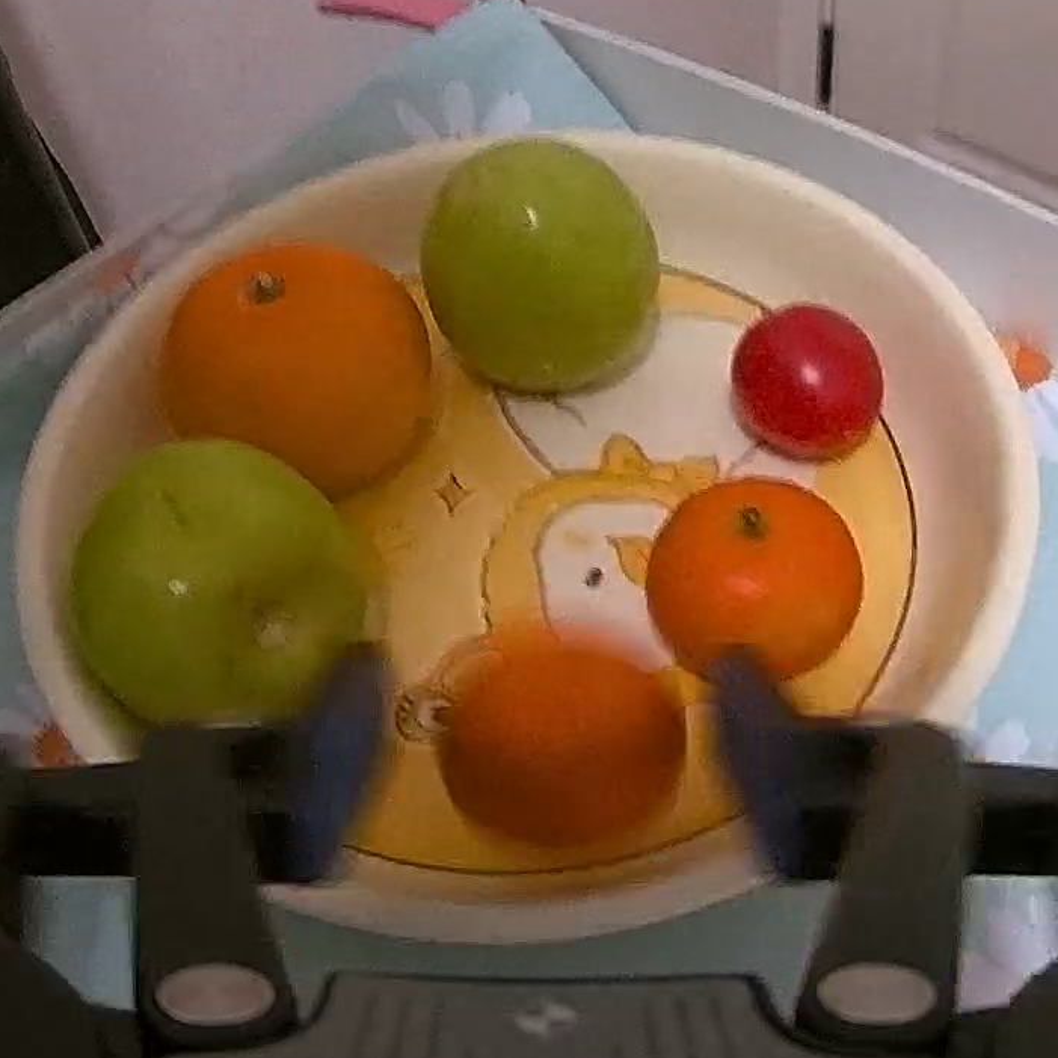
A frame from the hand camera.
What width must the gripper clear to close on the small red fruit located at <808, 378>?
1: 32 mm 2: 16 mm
1
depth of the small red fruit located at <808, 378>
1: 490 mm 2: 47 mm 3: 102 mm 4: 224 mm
4
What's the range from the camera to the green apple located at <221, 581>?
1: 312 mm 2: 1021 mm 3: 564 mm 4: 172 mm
4
